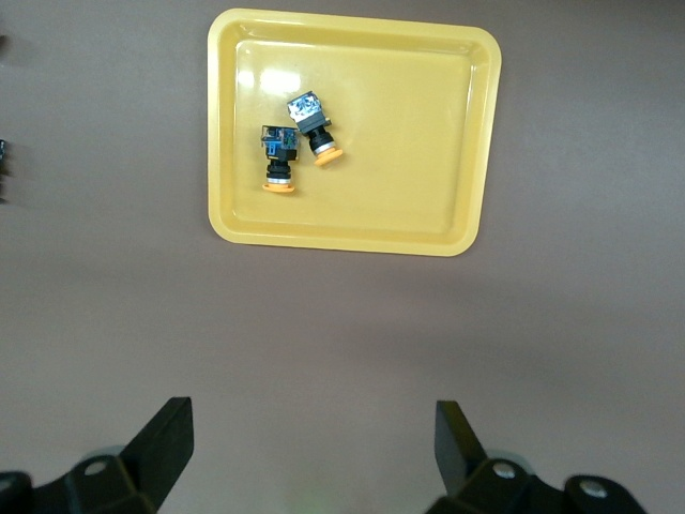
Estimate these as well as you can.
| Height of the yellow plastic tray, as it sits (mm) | 26 |
